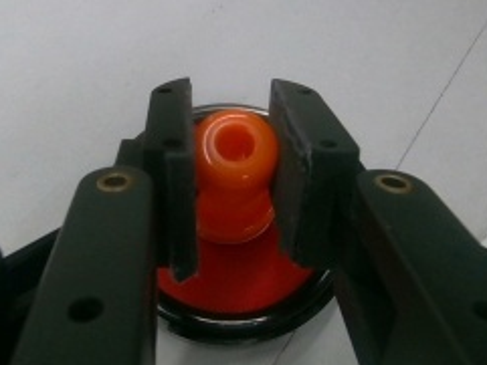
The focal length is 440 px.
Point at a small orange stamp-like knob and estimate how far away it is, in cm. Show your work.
Location: (233, 136)
Edges: (235, 109), (239, 240)
Apparent size = √((239 − 235)² + (240 − 109)²) = 131 px
True size ≈ 3.1 cm
Depth = focal length × true size / apparent size = 440 × 3.1 / 131 = 10.4 cm
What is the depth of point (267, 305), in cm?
10.5
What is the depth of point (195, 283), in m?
0.11
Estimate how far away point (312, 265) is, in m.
0.09
